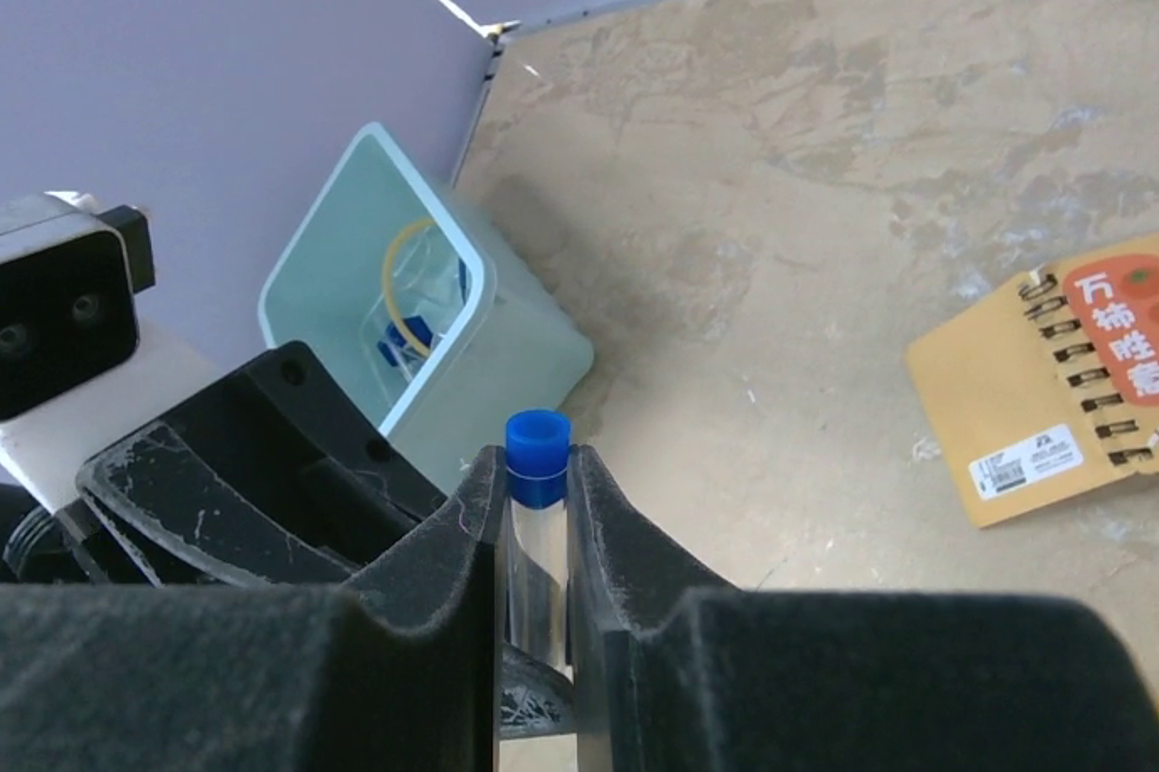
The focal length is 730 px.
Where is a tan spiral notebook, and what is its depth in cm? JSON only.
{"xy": [1080, 380], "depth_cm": 32.1}
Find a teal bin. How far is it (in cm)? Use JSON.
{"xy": [505, 364], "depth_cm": 50.4}
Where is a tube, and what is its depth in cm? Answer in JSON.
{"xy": [540, 431], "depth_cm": 13.9}
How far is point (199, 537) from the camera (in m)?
0.16
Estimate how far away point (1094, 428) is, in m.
0.32
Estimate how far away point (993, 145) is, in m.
0.40
